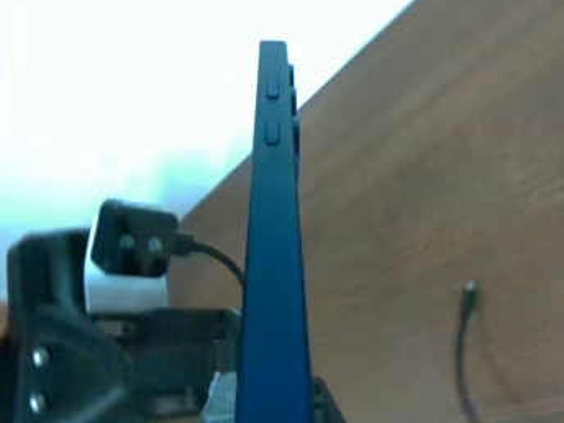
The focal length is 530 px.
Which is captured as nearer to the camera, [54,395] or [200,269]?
[54,395]

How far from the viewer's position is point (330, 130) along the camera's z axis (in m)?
0.612

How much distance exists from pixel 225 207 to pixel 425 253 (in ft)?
1.182

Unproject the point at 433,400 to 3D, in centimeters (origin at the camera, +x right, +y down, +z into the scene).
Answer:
(13.0, 16.3, 45.8)

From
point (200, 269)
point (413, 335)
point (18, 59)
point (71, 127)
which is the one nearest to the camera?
point (413, 335)

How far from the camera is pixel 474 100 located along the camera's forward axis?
1.522 feet

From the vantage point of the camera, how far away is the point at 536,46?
0.424 m

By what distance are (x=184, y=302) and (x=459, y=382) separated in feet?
1.641

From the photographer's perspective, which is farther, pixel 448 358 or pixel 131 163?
pixel 131 163

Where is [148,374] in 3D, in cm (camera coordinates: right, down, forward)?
(-7.8, 9.5, 31.2)

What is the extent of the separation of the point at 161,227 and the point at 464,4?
0.351m

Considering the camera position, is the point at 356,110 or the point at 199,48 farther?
the point at 356,110

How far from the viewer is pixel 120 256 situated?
316mm

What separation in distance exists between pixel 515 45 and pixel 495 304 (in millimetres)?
214

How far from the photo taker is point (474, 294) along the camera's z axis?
44.0 centimetres

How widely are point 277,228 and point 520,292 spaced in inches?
14.68

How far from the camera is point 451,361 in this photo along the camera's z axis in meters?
0.450

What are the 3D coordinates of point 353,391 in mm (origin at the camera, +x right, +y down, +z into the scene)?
(71, 180, 534)

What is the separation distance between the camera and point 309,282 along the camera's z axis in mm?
608

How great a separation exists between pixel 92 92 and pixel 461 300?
430mm

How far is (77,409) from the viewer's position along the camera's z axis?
9.66 inches

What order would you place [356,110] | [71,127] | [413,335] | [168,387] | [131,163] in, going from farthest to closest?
[131,163]
[71,127]
[356,110]
[413,335]
[168,387]

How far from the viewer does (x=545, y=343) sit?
1.278 feet
